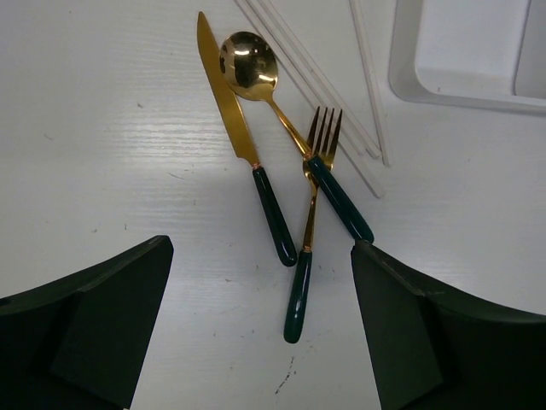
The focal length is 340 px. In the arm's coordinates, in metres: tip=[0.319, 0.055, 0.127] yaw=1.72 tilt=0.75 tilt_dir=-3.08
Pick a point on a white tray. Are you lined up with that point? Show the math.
White tray: at (455, 51)
Where the gripper would land, going straight down: (254, 209)
Gap right in the image: about 0.152 m
Gap up in the image: about 0.121 m
Image right, in the arm's axes = (cos(yaw), sin(yaw)) = (cos(1.72), sin(1.72)) = (-0.149, 0.989)
Image up, in the arm's axes = (-sin(yaw), cos(yaw)) = (-0.989, -0.149)
Move = gap right * image right + gap up * image up = 0.152 * (-0.149, 0.989) + 0.121 * (-0.989, -0.149) = (-0.142, 0.132) m
Target = tip + move = (0.319, 0.055) + (-0.142, 0.132) = (0.177, 0.187) m
Length of the move = sqrt((-0.142)^2 + 0.132^2) = 0.194 m
Lined up (within 0.02 m)? 0.194 >= 0.02, so no
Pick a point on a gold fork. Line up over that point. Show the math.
Gold fork: at (322, 149)
Where the gripper would land, going straight down: (254, 209)
Gap right in the image: about 0.053 m
Gap up in the image: about 0.047 m
Image right, in the arm's axes = (cos(yaw), sin(yaw)) = (cos(1.72), sin(1.72)) = (-0.149, 0.989)
Image up, in the arm's axes = (-sin(yaw), cos(yaw)) = (-0.989, -0.149)
Move = gap right * image right + gap up * image up = 0.053 * (-0.149, 0.989) + 0.047 * (-0.989, -0.149) = (-0.054, 0.045) m
Target = tip + move = (0.319, 0.055) + (-0.054, 0.045) = (0.265, 0.100) m
Length of the move = sqrt((-0.054)^2 + 0.045^2) = 0.070 m
Lined up before the move (within 0.02 m)? 0.070 >= 0.02, so no
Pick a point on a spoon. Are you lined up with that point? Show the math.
Spoon: at (247, 61)
Where the gripper would land, going straight down: (254, 209)
Gap right in the image: about -0.005 m
Gap up in the image: about 0.106 m
Image right, in the arm's axes = (cos(yaw), sin(yaw)) = (cos(1.72), sin(1.72)) = (-0.149, 0.989)
Image up, in the arm's axes = (-sin(yaw), cos(yaw)) = (-0.989, -0.149)
Move = gap right * image right + gap up * image up = -0.005 * (-0.149, 0.989) + 0.106 * (-0.989, -0.149) = (-0.104, -0.021) m
Target = tip + move = (0.319, 0.055) + (-0.104, -0.021) = (0.215, 0.034) m
Length of the move = sqrt((-0.104)^2 + (-0.021)^2) = 0.106 m
Lined up (within 0.02 m)? 0.106 >= 0.02, so no
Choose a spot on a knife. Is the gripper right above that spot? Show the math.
Knife: at (226, 100)
Where the gripper would land, going straight down: (254, 209)
Gap right in the image: about -0.021 m
Gap up in the image: about 0.082 m
Image right, in the arm's axes = (cos(yaw), sin(yaw)) = (cos(1.72), sin(1.72)) = (-0.149, 0.989)
Image up, in the arm's axes = (-sin(yaw), cos(yaw)) = (-0.989, -0.149)
Move = gap right * image right + gap up * image up = -0.021 * (-0.149, 0.989) + 0.082 * (-0.989, -0.149) = (-0.078, -0.033) m
Target = tip + move = (0.319, 0.055) + (-0.078, -0.033) = (0.241, 0.022) m
Length of the move = sqrt((-0.078)^2 + (-0.033)^2) = 0.085 m
Lined up (within 0.02 m)? 0.085 >= 0.02, so no
